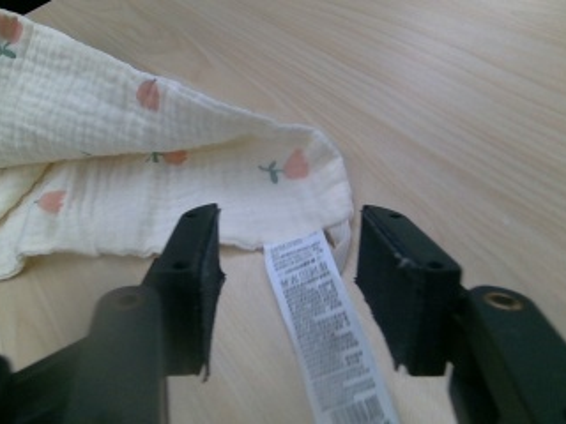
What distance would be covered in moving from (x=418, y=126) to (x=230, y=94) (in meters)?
0.124

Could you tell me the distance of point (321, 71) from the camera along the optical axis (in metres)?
0.260

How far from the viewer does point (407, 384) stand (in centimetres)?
14.6

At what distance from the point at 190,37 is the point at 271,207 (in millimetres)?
198

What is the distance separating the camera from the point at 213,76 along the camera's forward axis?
278mm

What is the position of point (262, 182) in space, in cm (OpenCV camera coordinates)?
(-1.2, -1.6, 21.1)

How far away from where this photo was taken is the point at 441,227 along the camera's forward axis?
0.591ft

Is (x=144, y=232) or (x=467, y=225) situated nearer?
(x=467, y=225)

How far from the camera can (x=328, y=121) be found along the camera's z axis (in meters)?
0.231

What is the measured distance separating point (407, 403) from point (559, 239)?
0.095 meters

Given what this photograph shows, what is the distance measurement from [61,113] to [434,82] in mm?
219

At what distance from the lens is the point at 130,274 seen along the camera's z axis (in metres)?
0.191

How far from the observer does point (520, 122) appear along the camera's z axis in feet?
0.680

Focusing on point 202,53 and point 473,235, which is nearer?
point 473,235

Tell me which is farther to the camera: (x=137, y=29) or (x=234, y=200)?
(x=137, y=29)

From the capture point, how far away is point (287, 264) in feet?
0.590

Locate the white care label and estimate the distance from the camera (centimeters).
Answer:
(321, 325), 16.2 centimeters

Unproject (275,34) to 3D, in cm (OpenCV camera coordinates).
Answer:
(-0.7, -13.7, 29.6)
